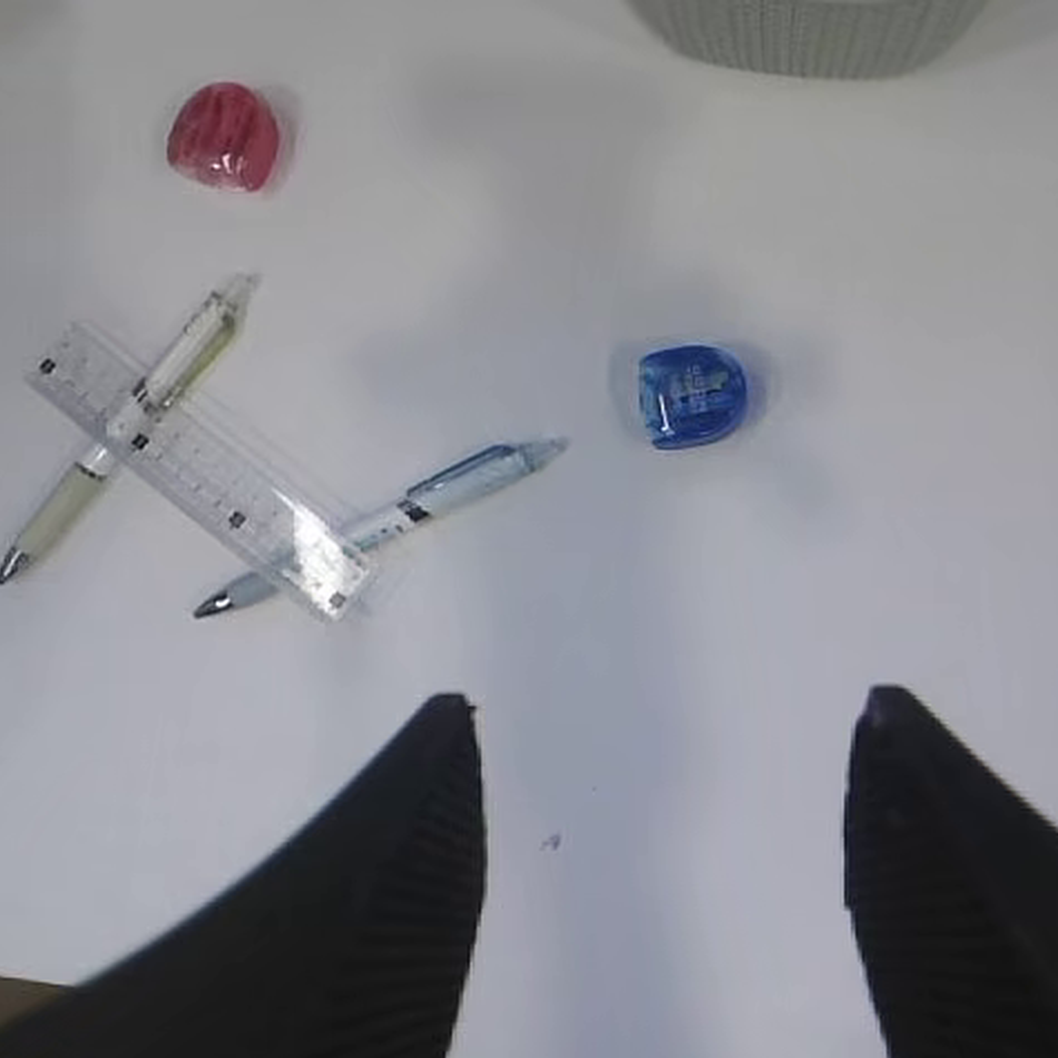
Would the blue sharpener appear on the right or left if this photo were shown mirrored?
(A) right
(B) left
B
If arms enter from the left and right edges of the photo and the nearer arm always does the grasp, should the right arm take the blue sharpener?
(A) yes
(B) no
A
